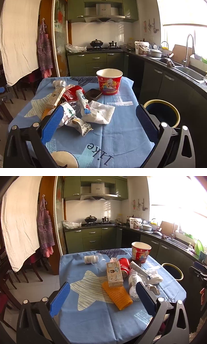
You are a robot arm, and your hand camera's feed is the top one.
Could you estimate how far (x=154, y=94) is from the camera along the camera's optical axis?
3.022ft

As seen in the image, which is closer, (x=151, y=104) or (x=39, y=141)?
(x=39, y=141)

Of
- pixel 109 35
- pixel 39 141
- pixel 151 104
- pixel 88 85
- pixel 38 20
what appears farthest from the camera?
pixel 109 35

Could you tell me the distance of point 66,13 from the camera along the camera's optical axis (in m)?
1.470

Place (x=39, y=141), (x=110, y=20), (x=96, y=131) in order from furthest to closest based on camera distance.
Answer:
1. (x=110, y=20)
2. (x=96, y=131)
3. (x=39, y=141)

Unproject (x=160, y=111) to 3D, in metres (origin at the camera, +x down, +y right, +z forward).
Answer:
(0.180, 0.370, 0.464)

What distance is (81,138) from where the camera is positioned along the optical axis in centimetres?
23.7

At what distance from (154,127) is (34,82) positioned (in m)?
1.971

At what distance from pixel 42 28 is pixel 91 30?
1.375 metres

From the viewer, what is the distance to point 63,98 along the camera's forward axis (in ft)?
1.156

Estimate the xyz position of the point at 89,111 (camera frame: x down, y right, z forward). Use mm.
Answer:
(98, -48, 307)

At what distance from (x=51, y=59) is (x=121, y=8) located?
2.081 m

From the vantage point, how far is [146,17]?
142.2 cm

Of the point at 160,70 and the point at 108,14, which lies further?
the point at 108,14

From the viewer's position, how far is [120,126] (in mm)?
282

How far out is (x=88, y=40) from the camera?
217.2 cm

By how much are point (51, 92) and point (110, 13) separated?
2.143 m

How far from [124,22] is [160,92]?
2212 mm

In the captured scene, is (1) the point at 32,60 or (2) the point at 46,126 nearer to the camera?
(2) the point at 46,126

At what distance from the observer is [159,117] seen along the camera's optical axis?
473 mm

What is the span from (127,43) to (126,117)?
2.440 m

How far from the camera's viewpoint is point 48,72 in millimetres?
1339

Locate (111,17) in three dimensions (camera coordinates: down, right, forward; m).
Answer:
(-1.520, 0.216, 1.616)
